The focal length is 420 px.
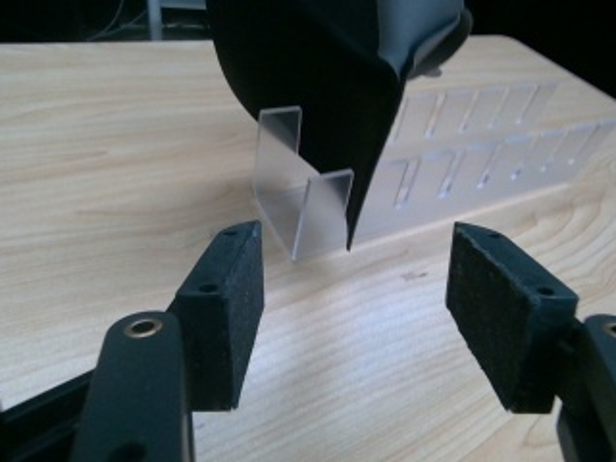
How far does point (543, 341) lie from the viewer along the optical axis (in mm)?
73

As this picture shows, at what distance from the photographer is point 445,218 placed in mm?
391

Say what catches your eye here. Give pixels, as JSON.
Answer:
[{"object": "clear rack", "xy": [472, 153]}]

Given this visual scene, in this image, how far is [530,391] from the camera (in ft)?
0.251

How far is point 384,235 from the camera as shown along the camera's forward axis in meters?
0.360
